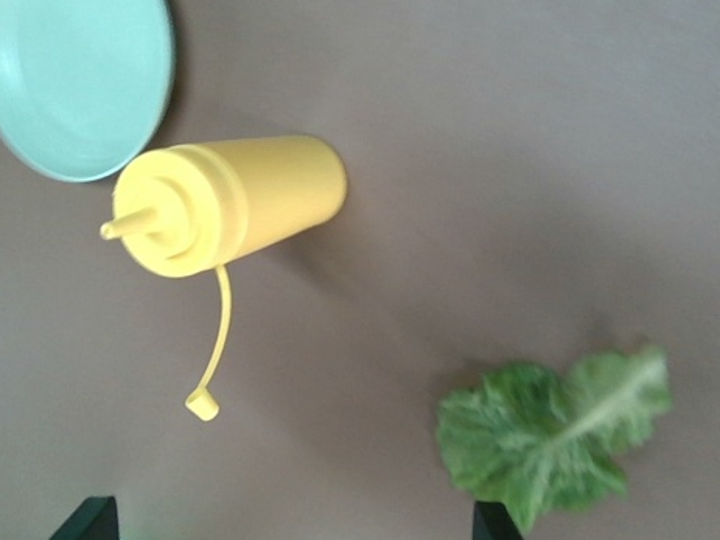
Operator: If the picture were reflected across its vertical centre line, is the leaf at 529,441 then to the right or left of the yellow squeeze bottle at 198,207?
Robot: left
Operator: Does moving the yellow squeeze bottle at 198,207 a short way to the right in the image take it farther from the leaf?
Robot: no
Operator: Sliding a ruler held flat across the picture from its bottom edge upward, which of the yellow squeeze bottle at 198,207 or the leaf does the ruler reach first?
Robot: the leaf
